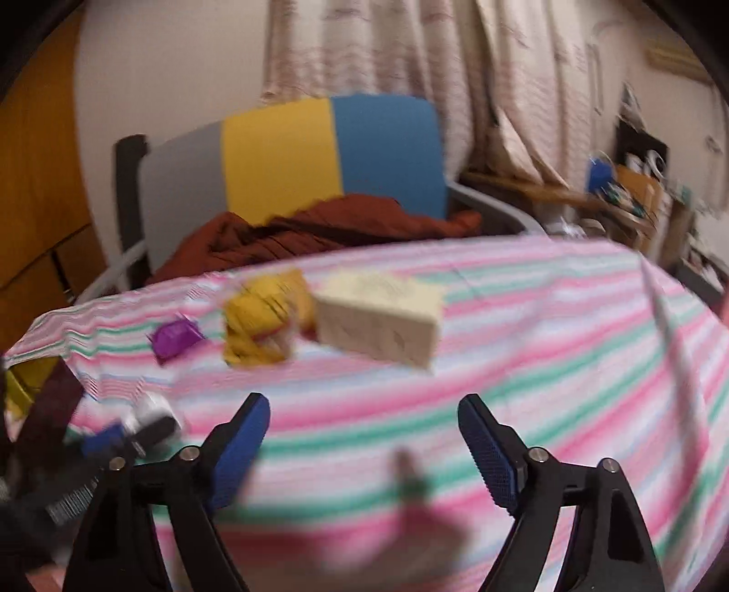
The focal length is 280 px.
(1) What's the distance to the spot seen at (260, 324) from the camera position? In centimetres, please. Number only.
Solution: 19.3
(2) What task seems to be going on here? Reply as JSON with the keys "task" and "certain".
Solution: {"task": "possibly picking up or sorting small items on a cloth-covered surface", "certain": false}
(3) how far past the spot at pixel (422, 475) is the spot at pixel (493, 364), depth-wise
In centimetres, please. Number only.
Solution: 6.8
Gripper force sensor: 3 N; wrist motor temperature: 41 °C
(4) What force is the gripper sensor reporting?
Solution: 3 N
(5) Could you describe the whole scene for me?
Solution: A two-fingered gripper with blue pads reaches over a surface covered in a striped pink, green and white cloth, where a pale box, a yellow item and a small purple item sit. Behind it is a chair with a grey, yellow and blue back and a reddish-brown cloth draped across it. Patterned curtains hang in the background, with a cluttered area off to the right.
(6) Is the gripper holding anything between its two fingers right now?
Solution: No, nothing
